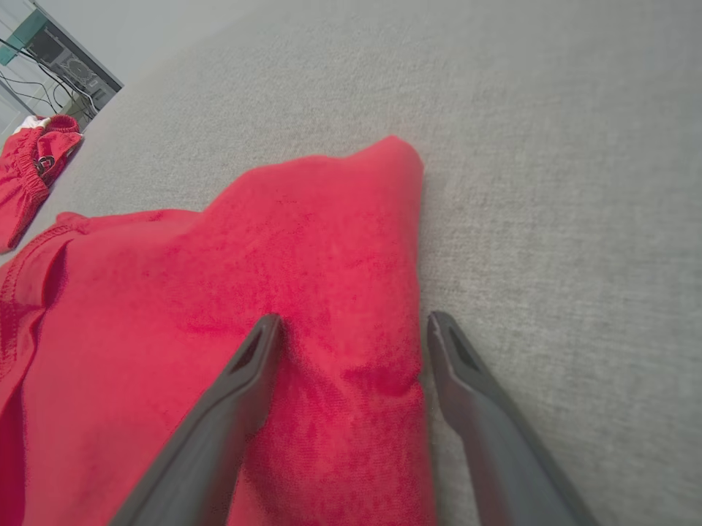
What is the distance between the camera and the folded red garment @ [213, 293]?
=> 4.7 inches
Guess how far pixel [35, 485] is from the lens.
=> 5.0 inches
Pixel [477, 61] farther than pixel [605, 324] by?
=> 2.4 inches
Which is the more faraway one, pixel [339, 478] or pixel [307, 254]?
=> Pixel [307, 254]
